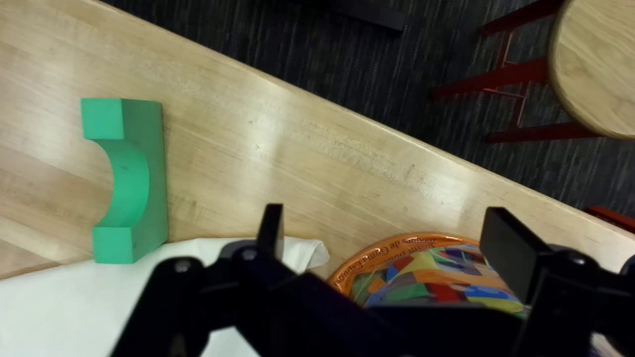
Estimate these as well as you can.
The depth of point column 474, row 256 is 0.35 metres.
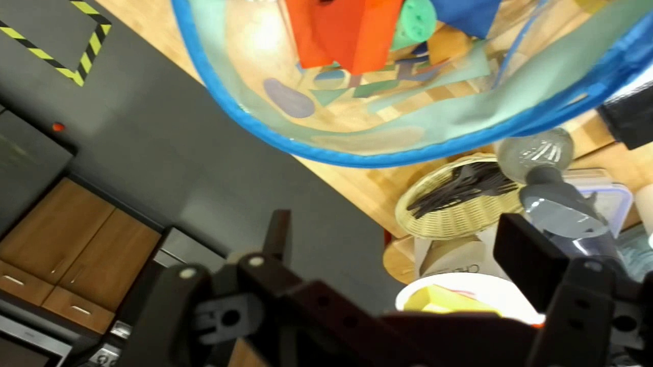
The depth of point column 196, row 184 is 2.45 metres.
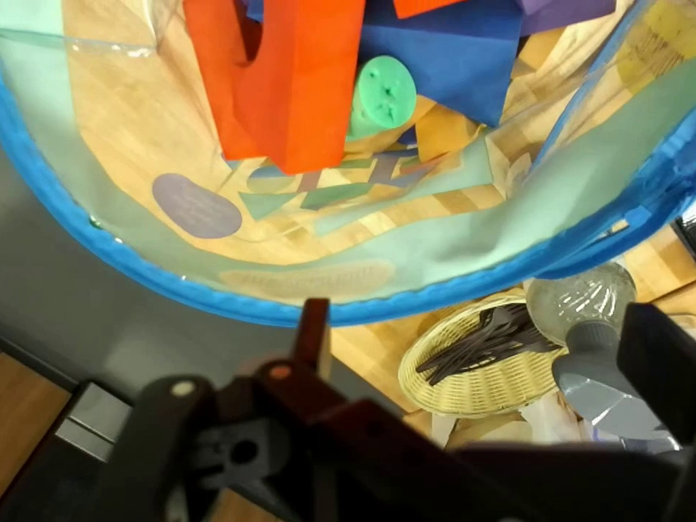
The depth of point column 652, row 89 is 0.19 metres.
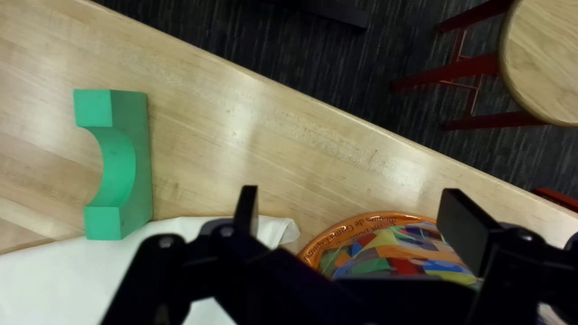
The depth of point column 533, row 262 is 0.09 metres.
